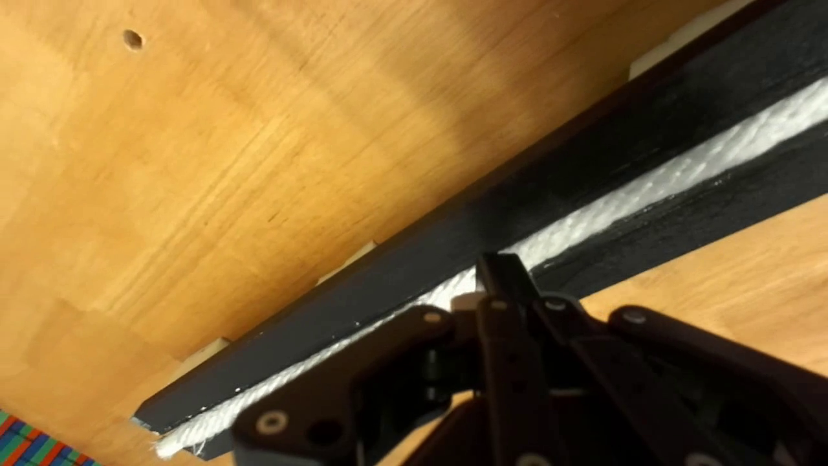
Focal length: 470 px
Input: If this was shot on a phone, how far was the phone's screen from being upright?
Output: 52 degrees
